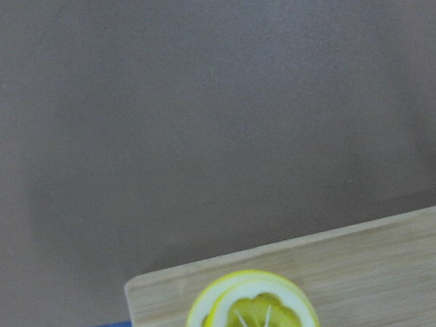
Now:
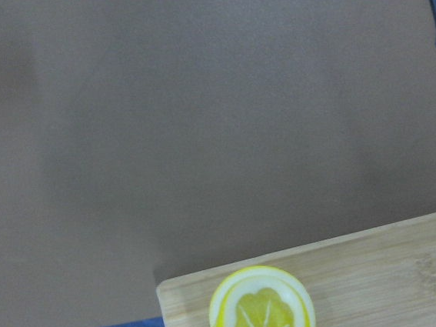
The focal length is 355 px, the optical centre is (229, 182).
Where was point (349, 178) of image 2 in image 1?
[367, 153]
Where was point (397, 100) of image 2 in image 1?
[429, 58]
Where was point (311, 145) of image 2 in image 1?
[321, 112]
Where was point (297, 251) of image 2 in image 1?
[302, 242]
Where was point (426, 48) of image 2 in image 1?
out of view
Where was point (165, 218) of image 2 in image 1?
[139, 200]
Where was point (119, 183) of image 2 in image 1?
[84, 156]
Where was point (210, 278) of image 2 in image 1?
[192, 274]
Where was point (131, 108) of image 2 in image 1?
[100, 64]
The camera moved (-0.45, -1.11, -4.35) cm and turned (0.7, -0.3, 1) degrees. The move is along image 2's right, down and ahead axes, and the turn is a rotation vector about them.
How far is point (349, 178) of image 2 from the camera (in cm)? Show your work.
In image 1: (367, 153)
Lens distortion: small
With the camera's turn undone = (367, 153) rotated by (-0.7, 0.3, -1) degrees = (369, 155)
Disparity in y = 155 - 178 = -23 px
Pixels from centre = 155 - 182 = -27 px
Depth = (focal length * move down - pixels from centre * move ahead) / disparity = (355 * (-1.11) - (-27) * (-4.35)) / (-23) = (-394.05 - 117.45) / (-23) = -511.5 / (-23) = 22.2 cm
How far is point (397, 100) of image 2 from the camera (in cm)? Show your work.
In image 1: (429, 58)
Lens distortion: small
With the camera's turn undone = (429, 58) rotated by (-0.7, 0.3, -1) degrees = (428, 59)
Disparity in y = 59 - 100 = -41 px
Pixels from centre = 59 - 182 = -123 px
Depth = (focal length * move down - pixels from centre * move ahead) / disparity = (355 * (-1.11) - (-123) * (-4.35)) / (-41) = (-394.05 - 535.05) / (-41) = -929.1 / (-41) = 22.7 cm
